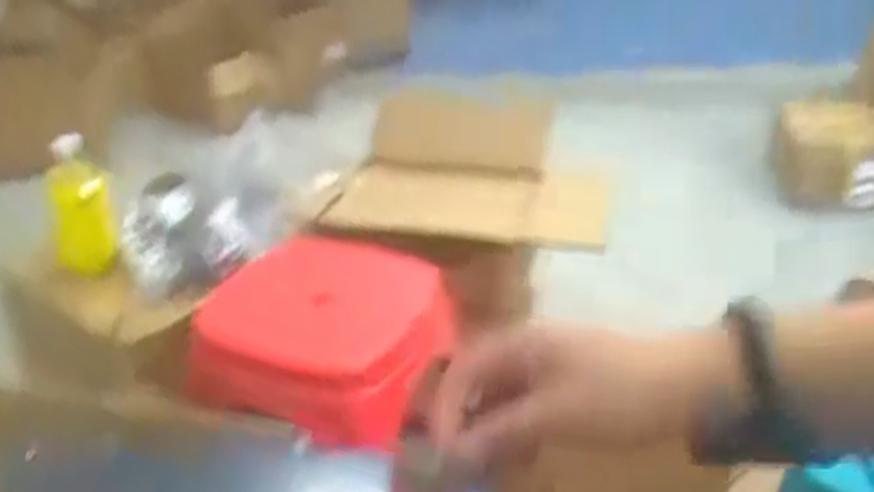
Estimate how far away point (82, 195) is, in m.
1.281
